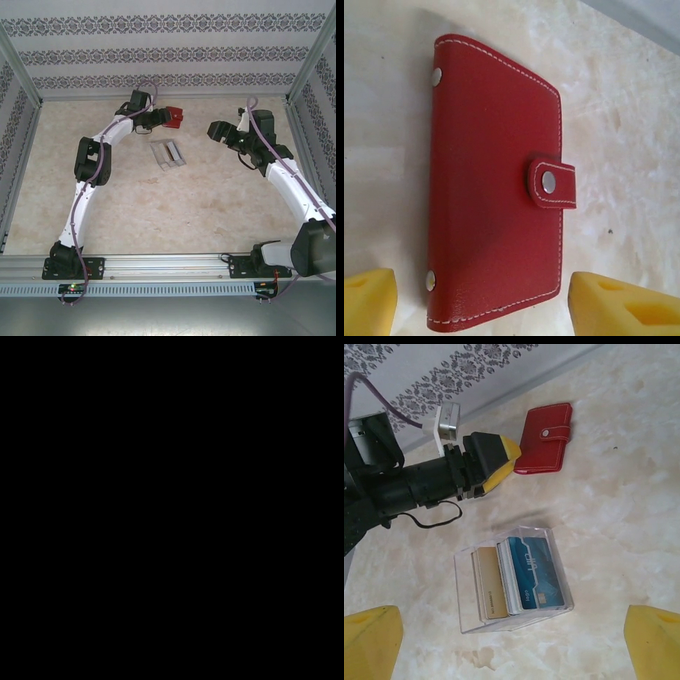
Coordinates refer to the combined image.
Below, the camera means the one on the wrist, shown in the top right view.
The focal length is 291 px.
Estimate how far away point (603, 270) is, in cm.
18.9
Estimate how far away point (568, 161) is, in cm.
17.3
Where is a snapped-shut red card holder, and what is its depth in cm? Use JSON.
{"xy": [492, 184], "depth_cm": 11.1}
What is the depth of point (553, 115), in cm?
14.5
